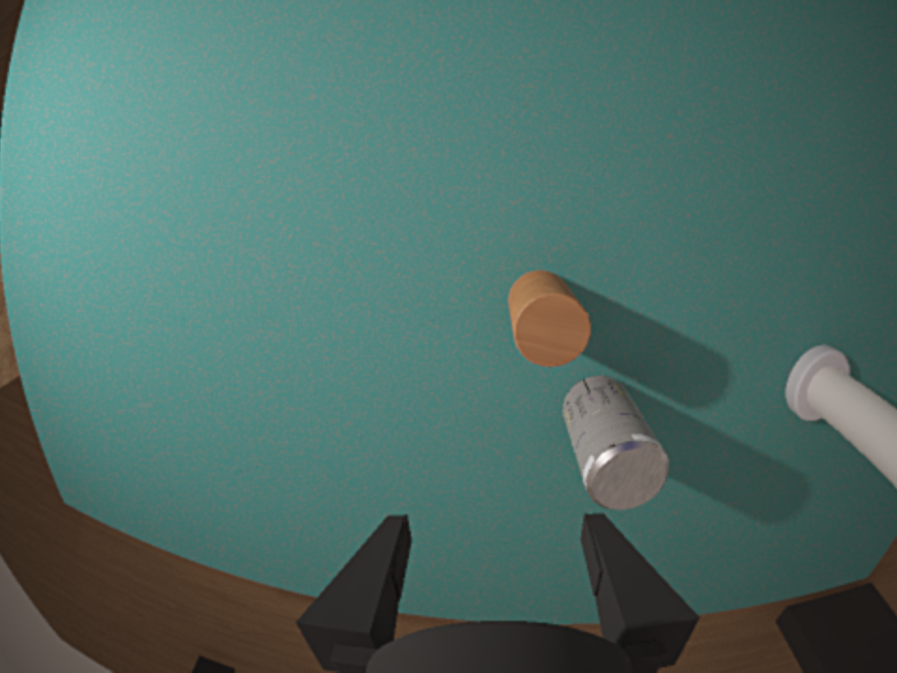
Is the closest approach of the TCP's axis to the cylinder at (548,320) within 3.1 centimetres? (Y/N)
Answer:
N
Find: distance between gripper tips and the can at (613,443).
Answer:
Looks like 17.5 centimetres.
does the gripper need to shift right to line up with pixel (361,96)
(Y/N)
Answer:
N
